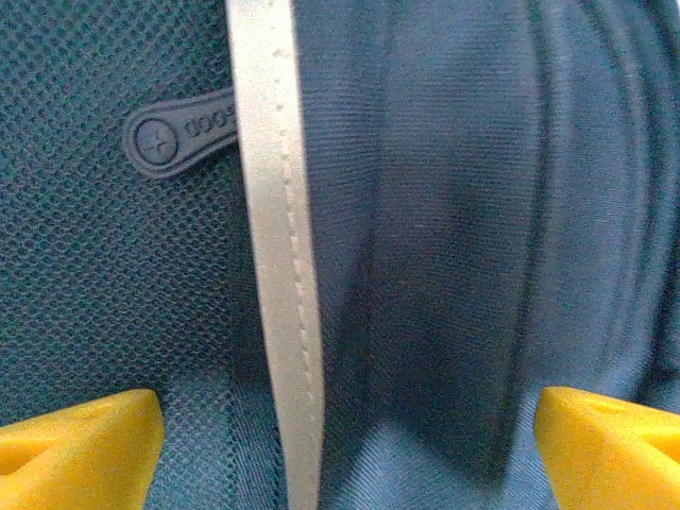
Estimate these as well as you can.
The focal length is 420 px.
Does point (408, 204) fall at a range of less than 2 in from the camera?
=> no
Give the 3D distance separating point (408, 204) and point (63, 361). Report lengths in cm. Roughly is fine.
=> about 8 cm
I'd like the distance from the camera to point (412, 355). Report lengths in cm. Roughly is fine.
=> about 10 cm
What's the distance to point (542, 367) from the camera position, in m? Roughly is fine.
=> about 0.10 m
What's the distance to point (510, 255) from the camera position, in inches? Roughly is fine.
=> about 4 in
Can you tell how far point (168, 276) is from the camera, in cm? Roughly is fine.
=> about 9 cm
